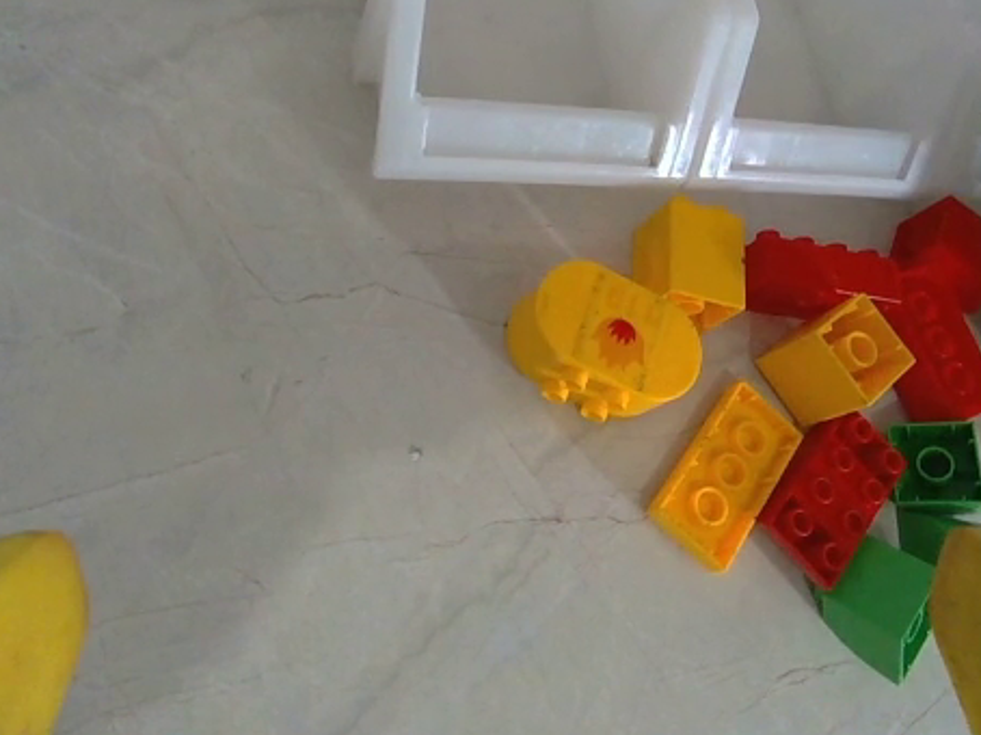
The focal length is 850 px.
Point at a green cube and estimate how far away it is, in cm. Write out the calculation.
Position in the image: (874, 608)
Endpoints: (851, 647), (913, 559)
Size in the image = sqrt((913 - 851)^2 + (647 - 559)^2) = 108 px
True size: about 3.8 cm
Distance = focal length * true size / size in the image = 850 * 3.8 / 108 = 29.9 cm
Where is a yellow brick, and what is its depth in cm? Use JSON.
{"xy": [711, 500], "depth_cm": 30.1}
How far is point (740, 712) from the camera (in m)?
0.284
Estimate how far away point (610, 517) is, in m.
0.295
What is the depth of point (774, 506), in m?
0.298
